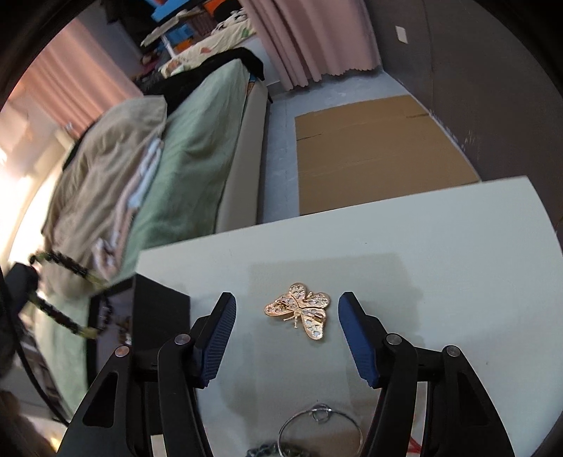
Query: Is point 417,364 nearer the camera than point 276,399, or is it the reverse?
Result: Point 417,364
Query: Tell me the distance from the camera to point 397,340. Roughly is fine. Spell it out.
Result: Sixty-nine millimetres
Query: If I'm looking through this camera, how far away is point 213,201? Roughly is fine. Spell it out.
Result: Four hundred sixty-two millimetres
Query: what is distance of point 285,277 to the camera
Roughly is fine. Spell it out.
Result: One hundred forty-nine millimetres
